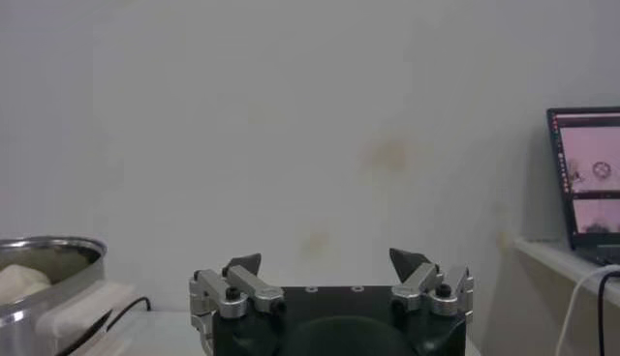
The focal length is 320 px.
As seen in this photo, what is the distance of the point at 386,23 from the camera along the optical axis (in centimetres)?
58.8

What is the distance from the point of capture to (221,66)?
1.990 ft

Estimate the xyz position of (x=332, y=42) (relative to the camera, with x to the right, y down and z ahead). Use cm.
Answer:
(3.8, -26.5, 59.5)

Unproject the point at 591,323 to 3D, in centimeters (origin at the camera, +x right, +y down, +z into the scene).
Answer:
(52.4, 26.3, 59.5)

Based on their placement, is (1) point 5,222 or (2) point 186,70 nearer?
(2) point 186,70

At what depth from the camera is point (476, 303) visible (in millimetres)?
663

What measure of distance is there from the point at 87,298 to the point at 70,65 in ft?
1.687

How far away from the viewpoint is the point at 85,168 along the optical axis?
64.5 centimetres

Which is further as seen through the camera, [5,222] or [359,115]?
[5,222]

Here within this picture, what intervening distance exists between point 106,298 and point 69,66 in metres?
0.516

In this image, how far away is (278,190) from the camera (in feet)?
2.092

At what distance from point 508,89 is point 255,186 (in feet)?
1.709

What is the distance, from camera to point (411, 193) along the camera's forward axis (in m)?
0.632

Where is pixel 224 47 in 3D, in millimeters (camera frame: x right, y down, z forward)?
(-167, -258, 602)

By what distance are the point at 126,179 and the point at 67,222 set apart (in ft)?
0.561

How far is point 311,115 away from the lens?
61.5 centimetres

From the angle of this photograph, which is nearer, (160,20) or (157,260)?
(160,20)

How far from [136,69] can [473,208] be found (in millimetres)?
716

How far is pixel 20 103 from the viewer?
0.630m

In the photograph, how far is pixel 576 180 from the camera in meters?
0.559

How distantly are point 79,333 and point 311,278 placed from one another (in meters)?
0.415
